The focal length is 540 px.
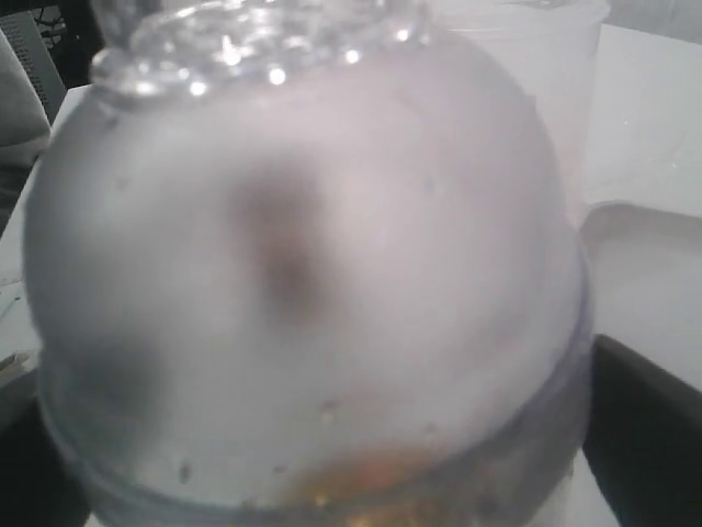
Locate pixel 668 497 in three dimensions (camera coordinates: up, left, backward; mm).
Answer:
(-35, -44, -74)

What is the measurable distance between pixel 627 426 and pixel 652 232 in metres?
0.278

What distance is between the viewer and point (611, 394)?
0.093 m

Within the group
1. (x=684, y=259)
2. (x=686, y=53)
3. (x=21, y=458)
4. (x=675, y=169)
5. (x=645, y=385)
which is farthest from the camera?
(x=686, y=53)

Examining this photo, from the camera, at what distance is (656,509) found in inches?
3.04

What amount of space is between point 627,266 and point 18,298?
12.73 inches

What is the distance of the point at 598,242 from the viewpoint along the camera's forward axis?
32.6cm

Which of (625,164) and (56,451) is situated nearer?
(56,451)

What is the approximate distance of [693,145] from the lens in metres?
0.404

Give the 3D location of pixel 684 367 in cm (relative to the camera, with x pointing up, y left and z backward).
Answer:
(-5.5, -14.6, -23.7)

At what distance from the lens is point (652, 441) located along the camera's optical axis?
81mm

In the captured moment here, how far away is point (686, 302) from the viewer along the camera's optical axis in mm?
270

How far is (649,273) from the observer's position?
0.294m

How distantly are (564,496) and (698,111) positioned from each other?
1.270ft

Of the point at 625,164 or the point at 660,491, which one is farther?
the point at 625,164

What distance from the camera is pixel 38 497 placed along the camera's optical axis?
0.070 metres

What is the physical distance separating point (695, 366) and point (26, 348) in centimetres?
29.9
